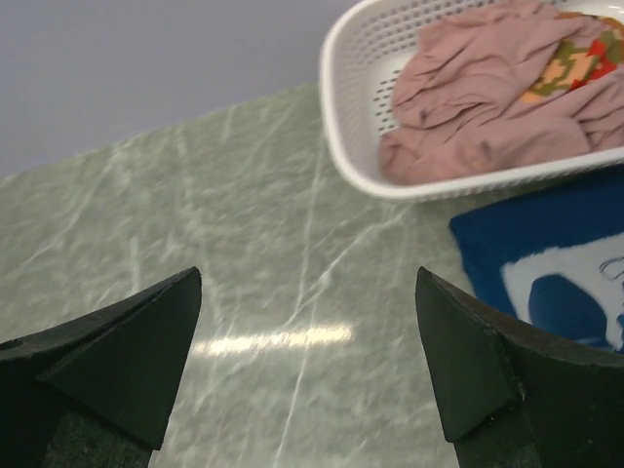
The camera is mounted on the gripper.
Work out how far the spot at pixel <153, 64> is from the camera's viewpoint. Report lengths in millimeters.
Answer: 472 mm
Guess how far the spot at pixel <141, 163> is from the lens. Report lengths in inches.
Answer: 22.5 in
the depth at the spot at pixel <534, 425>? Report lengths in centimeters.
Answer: 6.6 cm
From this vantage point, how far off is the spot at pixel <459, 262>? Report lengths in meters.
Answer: 0.394 m
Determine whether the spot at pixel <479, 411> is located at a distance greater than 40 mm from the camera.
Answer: Yes
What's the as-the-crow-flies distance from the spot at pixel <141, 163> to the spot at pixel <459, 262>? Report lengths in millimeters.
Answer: 468 mm
